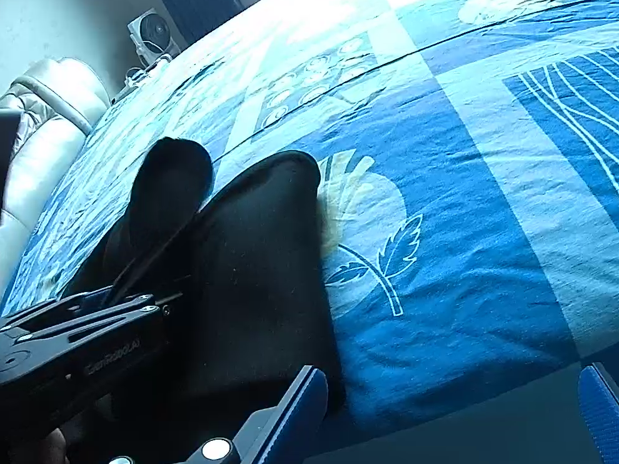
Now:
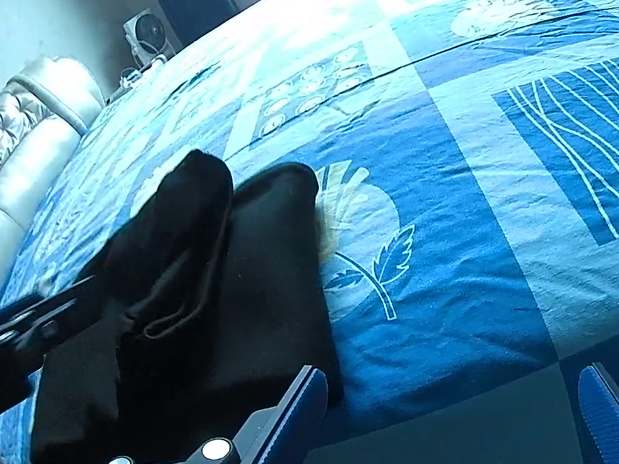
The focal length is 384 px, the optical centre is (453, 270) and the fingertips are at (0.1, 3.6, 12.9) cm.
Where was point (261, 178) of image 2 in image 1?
[259, 168]
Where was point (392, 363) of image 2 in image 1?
[399, 363]
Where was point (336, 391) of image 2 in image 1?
[337, 391]
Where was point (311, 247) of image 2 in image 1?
[312, 240]
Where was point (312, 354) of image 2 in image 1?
[314, 353]
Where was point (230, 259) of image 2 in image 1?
[224, 252]
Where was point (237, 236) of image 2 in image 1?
[234, 228]
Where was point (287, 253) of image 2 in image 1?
[288, 246]
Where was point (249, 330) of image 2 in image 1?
[250, 327]
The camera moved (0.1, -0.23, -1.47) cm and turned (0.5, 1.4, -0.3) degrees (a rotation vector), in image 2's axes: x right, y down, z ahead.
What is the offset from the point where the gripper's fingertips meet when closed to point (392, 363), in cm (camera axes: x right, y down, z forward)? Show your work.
Match in image 1: (399, 363)
Lens distortion: small
Corrected for the turn = (399, 363) rotated by (-0.5, -1.4, 0.3) degrees = (389, 367)
Disparity in y = 367 - 363 = 4 px, too small to triangulate
Depth ≈ 18.1 cm
Right of the camera = (x - centre x) · depth / focal length = (392 - 453) · 18.1 / 384 = -2.9 cm
Down from the camera = (y - centre y) · depth / focal length = (363 - 270) · 18.1 / 384 = 4.4 cm
From the fingertips = (right, down, depth) - fingertips = (-2.9, 4.4, 18.1) - (0.1, 3.6, 12.9) = (-3.0, 0.8, 5.2) cm
Between the fingers? no
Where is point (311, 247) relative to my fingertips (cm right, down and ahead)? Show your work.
Match in image 1: (312, 240)
Lens distortion: small
Corrected for the turn = (312, 240) rotated by (-0.5, -1.4, 0.3) degrees = (302, 242)
Disparity in x = 302 - 311 = -9 px, too small to triangulate
Depth ≈ 20.7 cm
Right of the camera ≈ -8.1 cm
Down from the camera ≈ -1.3 cm
From the fingertips = (right, down, depth) - fingertips = (-8.1, -1.3, 20.7) - (0.1, 3.6, 12.9) = (-8.2, -4.9, 7.8) cm
Between the fingers? no
